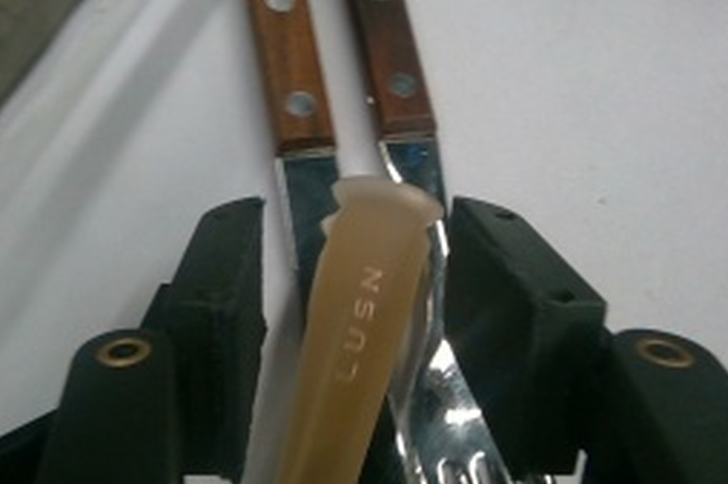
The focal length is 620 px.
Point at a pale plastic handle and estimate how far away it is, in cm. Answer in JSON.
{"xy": [371, 279], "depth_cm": 8.9}
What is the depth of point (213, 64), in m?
0.146
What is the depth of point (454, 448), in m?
0.113
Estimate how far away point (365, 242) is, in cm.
9.2
